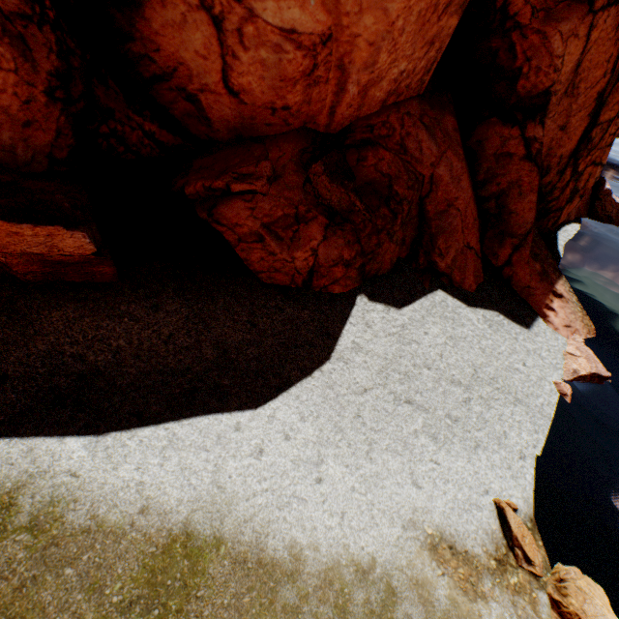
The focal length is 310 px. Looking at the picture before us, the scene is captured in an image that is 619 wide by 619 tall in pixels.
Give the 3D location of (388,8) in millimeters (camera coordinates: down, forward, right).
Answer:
(-9286, 9539, 2429)

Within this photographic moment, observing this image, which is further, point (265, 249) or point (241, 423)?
point (265, 249)

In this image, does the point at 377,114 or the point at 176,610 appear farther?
the point at 377,114

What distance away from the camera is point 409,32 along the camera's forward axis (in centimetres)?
1027

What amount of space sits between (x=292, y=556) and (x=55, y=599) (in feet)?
13.1

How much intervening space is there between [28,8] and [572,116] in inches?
896

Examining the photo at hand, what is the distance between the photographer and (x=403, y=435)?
8.50m

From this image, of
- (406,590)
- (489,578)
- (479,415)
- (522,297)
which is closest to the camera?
(406,590)

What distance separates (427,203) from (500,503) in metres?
10.0

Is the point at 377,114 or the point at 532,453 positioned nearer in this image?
the point at 532,453

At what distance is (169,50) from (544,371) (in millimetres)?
18350

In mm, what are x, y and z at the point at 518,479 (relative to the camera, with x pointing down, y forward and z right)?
(5099, 9297, 6290)

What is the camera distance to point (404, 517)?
23.6 ft

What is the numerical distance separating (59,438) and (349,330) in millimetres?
7561

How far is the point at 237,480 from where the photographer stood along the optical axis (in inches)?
263

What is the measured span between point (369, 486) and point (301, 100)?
12444 mm

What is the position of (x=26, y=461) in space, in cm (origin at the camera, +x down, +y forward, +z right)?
(300, 609, -557)

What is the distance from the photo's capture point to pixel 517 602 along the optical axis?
7051 mm

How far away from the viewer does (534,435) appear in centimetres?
1057

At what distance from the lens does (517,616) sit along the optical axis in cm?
685

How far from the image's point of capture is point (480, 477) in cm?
868

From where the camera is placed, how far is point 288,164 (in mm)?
10445

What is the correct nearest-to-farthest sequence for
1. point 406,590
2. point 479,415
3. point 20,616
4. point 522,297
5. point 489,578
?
point 20,616 < point 406,590 < point 489,578 < point 479,415 < point 522,297
